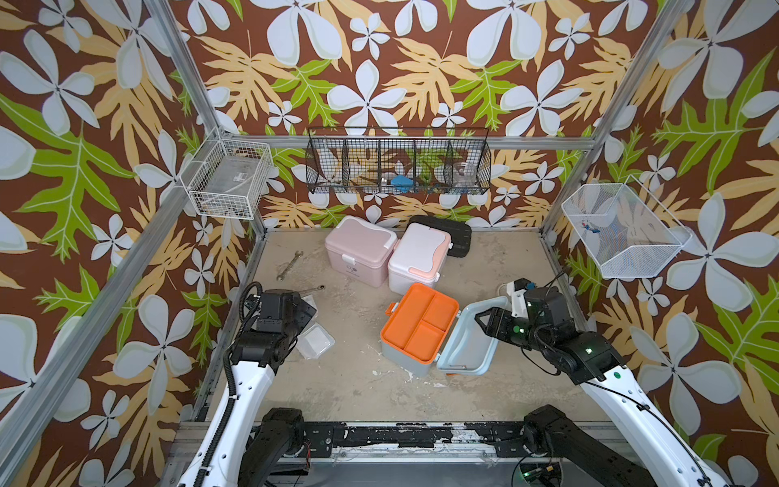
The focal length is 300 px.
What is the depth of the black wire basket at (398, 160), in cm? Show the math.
Actual size ≈ 21.1 cm
Opposite edges: (398, 127), (398, 193)
Size in the image = 193 − 127 = 66 px
Depth = focal length × actual size / size in the image = 300 × 21.1 / 66 = 95.9 cm
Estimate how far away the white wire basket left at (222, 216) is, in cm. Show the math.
Actual size ≈ 16.1 cm
Opposite edges: (191, 213), (253, 218)
Size in the image = √((253 − 191)² + (218 − 213)²) = 62 px
Depth = focal length × actual size / size in the image = 300 × 16.1 / 62 = 77.9 cm
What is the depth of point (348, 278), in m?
1.08
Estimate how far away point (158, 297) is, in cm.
70.6
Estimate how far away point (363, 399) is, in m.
0.83
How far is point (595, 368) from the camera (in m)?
0.47
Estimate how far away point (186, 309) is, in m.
0.81
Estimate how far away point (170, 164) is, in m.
0.75
